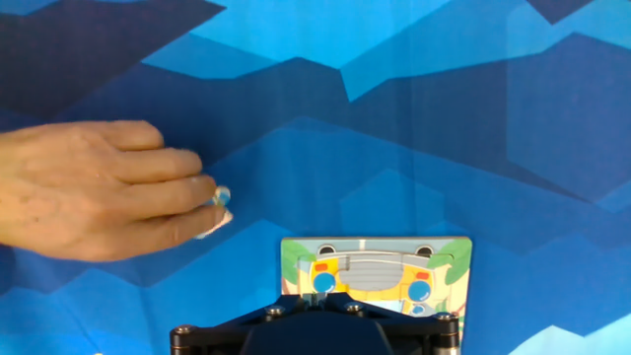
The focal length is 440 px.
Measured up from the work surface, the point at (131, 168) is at 8.3 cm.
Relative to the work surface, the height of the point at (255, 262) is 0.0 cm.
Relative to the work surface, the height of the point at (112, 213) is 10.1 cm.
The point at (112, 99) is 0.0 cm above the work surface.
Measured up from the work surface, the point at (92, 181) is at 9.5 cm.
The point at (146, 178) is 7.9 cm above the work surface.
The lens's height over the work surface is 31.5 cm.
